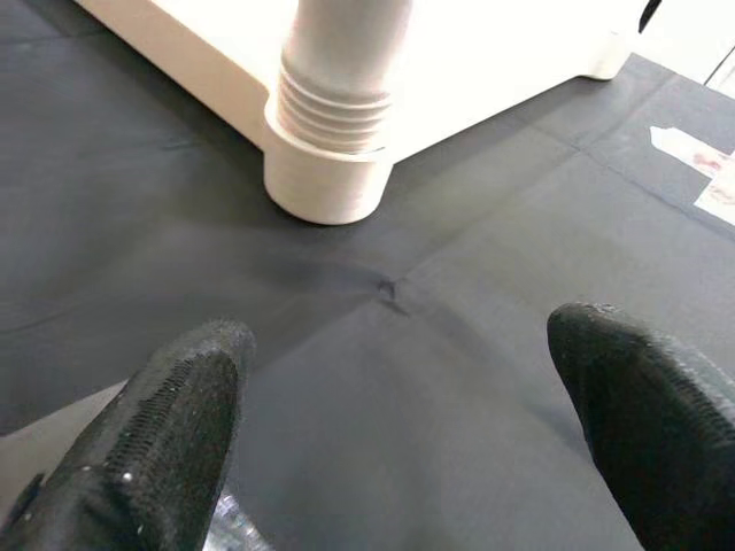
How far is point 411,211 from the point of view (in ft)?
0.81

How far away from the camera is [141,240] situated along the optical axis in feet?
0.62

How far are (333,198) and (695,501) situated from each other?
170mm

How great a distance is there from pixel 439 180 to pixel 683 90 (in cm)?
39.7

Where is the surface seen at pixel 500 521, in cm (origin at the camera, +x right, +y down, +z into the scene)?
(4.1, 8.0, 15.0)

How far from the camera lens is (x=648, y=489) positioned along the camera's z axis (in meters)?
0.07

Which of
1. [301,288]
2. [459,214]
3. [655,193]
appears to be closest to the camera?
[301,288]

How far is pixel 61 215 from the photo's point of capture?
0.19m

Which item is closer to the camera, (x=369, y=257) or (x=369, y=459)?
(x=369, y=459)

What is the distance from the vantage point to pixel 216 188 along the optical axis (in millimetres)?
219

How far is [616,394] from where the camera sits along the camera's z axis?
7.9cm

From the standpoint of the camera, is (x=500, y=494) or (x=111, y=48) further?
(x=111, y=48)

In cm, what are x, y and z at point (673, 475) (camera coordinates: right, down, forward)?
(4.3, 2.9, 6.7)

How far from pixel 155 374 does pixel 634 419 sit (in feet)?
0.25

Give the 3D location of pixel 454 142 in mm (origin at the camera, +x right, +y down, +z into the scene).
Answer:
(55, -86, 308)

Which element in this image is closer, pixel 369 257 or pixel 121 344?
pixel 121 344

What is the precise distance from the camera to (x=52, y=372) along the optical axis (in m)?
0.14

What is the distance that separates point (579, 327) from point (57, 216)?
0.20 m

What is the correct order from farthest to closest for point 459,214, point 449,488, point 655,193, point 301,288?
point 655,193, point 459,214, point 301,288, point 449,488

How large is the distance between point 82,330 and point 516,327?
6.78 inches

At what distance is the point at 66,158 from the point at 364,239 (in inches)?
5.47

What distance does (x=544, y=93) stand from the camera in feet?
1.33

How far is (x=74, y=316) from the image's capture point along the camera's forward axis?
0.16m
